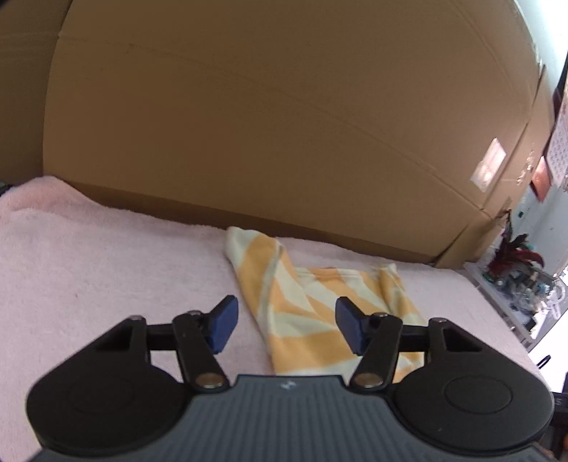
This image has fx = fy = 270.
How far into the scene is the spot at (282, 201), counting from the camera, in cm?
Around 30.3 cm.
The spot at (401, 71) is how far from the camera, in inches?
Around 9.2 in.
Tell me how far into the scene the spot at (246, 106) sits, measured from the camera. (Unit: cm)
Around 22.2 cm.
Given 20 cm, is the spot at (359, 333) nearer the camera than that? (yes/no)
Yes.
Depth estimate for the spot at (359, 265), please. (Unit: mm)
Around 357 mm.
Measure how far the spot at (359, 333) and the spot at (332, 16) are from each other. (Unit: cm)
Around 24.5 cm.
